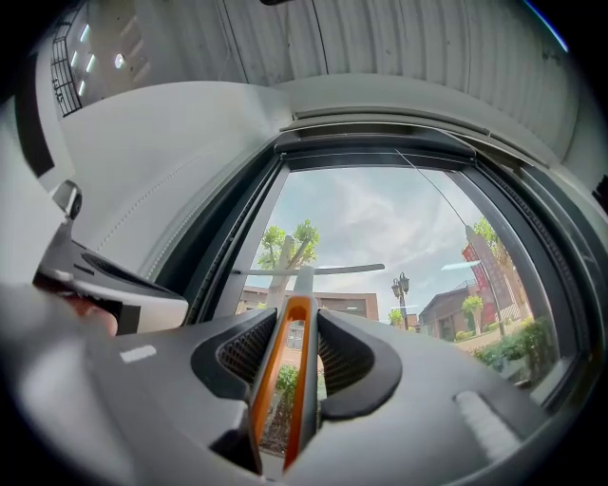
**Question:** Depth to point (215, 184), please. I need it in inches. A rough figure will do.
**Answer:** About 11 inches.

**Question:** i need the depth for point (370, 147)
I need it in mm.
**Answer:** About 412 millimetres.

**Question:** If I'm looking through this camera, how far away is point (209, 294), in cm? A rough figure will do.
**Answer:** About 18 centimetres.

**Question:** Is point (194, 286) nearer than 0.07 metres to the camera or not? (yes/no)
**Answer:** No.

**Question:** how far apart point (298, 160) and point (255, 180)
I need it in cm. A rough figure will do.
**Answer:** About 22 centimetres.

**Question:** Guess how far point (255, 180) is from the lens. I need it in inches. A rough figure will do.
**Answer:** About 14 inches.

